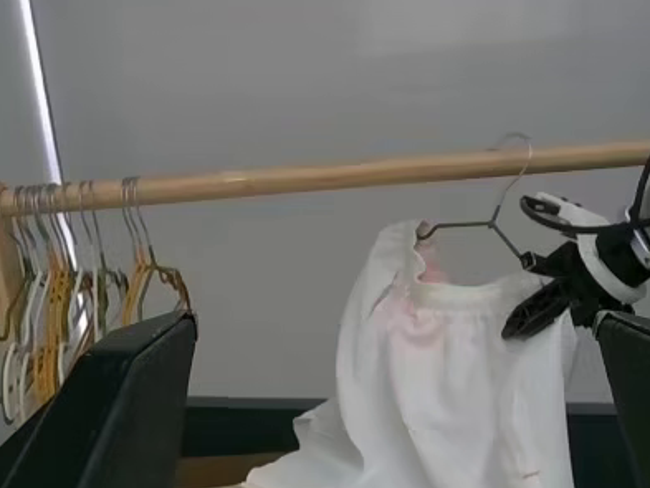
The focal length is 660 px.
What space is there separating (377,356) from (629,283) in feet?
0.816

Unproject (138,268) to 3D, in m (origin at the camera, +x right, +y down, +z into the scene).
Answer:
(-0.197, 0.027, 0.690)

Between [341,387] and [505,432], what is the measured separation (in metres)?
0.175

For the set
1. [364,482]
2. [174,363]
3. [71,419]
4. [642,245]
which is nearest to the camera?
[71,419]

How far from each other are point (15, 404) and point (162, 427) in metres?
0.569

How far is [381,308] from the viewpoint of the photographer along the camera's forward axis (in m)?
0.653

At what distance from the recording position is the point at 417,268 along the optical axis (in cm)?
64.6

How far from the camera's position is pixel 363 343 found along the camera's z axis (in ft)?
2.129

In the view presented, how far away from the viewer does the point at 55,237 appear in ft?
2.254

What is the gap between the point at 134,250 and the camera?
0.696 meters

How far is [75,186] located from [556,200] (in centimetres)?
46.0

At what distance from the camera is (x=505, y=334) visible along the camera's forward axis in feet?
1.830

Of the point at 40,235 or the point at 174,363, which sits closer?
the point at 174,363

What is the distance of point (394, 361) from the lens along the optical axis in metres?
0.614

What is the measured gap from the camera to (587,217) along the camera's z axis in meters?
0.503

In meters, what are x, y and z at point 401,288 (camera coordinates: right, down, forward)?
(0.076, 0.045, 0.651)

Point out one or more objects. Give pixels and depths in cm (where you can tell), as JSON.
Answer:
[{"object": "wire hanger", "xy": [463, 224]}, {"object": "wooden rail", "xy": [351, 176], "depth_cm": 66.7}]
